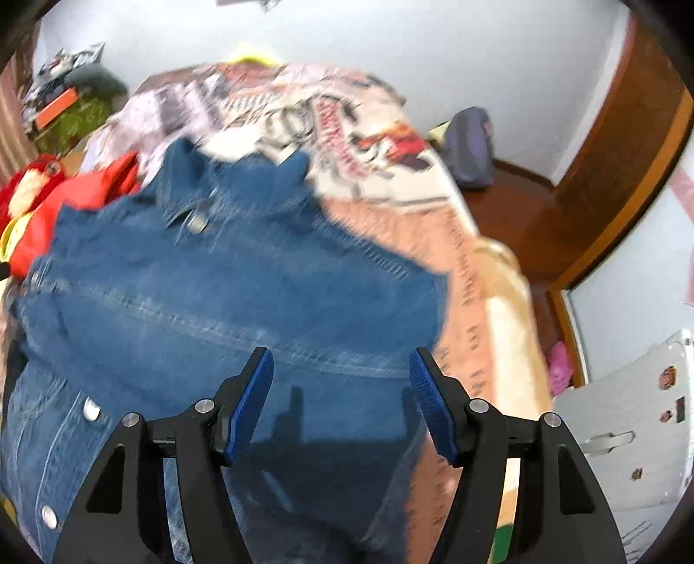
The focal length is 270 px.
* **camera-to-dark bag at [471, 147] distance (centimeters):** 110.4
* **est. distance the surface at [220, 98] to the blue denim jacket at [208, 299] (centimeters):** 57.2
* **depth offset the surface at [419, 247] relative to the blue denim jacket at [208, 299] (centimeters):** 8.0
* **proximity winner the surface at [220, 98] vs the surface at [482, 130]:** surface at [220, 98]
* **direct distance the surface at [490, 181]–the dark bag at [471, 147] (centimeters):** 21.9
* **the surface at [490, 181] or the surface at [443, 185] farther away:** surface at [490, 181]
